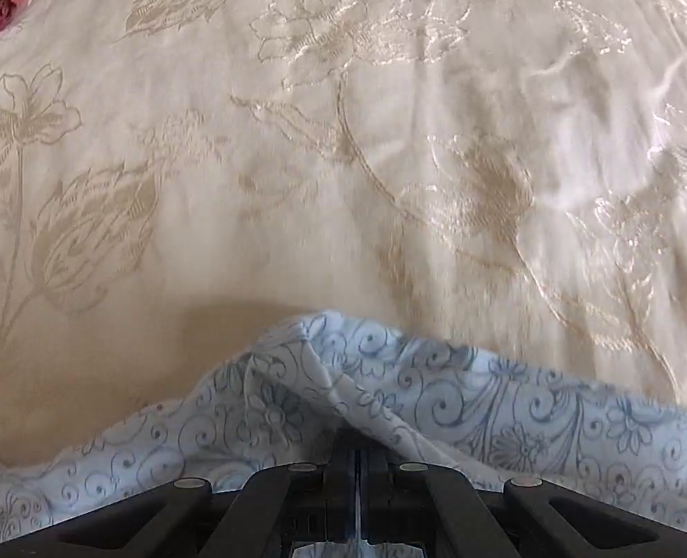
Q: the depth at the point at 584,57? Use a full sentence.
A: The estimated depth of the point at 584,57 from the camera is 21.2 centimeters.
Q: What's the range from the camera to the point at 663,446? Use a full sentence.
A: The z-distance from the camera to the point at 663,446 is 15.0 centimeters.
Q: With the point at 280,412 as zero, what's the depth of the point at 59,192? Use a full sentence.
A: The point at 59,192 sits deeper in the scene than the point at 280,412, by 3.3 centimeters.
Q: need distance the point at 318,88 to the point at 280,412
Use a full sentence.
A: The straight-line distance between the point at 318,88 and the point at 280,412 is 12.7 centimeters.
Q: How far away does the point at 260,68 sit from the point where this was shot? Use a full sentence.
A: Relative to the camera, the point at 260,68 sits at a depth of 20.1 centimeters.
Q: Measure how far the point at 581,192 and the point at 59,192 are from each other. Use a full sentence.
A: Between the point at 581,192 and the point at 59,192, the distance is 20.5 centimeters.
